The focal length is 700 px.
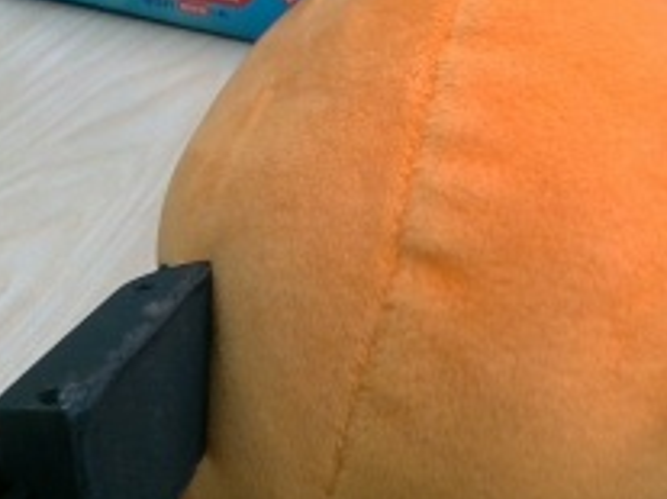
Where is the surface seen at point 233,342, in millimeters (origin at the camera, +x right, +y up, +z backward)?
(-12, -11, -85)

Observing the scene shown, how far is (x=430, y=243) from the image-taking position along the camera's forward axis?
2.81 inches

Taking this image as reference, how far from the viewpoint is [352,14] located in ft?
0.287

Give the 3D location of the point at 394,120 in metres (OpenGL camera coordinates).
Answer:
(0.007, 0.014, -0.076)

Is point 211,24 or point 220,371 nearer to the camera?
point 220,371

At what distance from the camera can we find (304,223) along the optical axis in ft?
0.259

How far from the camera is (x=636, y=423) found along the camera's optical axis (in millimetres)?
70

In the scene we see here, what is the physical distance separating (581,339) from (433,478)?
2.1cm

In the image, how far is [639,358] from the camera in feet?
0.233

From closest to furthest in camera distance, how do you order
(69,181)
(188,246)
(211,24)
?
(188,246)
(69,181)
(211,24)

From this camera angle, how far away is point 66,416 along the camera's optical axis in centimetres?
6.1

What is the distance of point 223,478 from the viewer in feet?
0.273

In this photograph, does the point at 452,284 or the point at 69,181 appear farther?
the point at 69,181

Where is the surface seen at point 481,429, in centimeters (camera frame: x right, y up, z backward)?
(1.5, -1.8, -6.9)

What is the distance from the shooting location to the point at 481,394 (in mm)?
69

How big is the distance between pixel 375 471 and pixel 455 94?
0.041 meters

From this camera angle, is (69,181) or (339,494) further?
(69,181)

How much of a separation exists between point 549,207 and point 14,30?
285 mm

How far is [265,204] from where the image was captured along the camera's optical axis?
0.084 m

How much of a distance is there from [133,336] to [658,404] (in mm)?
55

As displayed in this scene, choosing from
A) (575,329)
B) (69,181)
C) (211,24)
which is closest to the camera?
(575,329)
